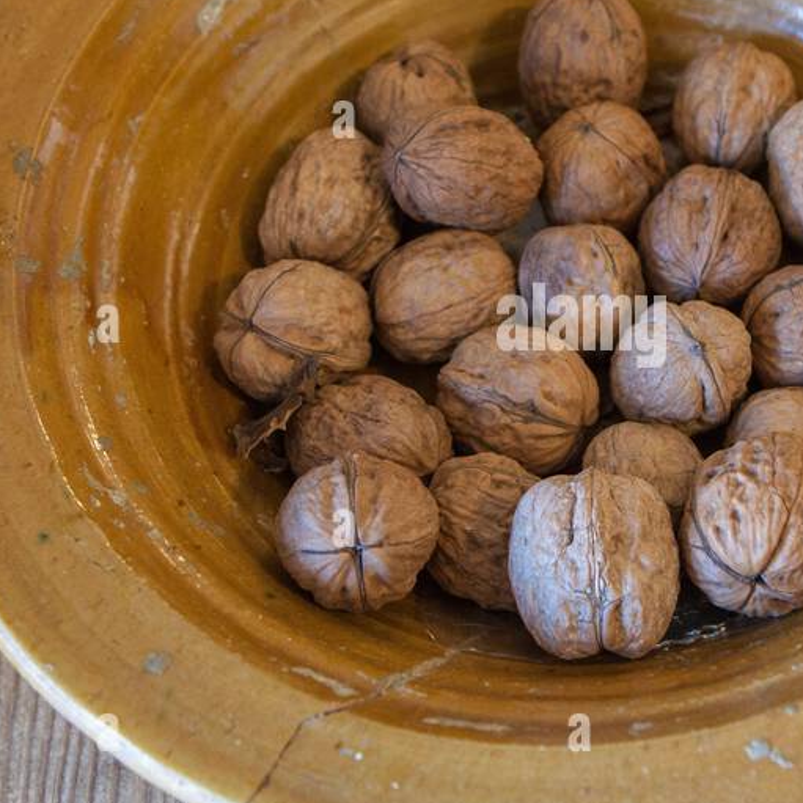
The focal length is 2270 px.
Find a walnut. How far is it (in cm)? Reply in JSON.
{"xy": [594, 564], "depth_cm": 49.8}
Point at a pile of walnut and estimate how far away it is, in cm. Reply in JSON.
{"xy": [649, 332], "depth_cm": 55.1}
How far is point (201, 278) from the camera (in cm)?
56.9
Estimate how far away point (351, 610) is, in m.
0.515
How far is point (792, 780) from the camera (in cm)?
44.7
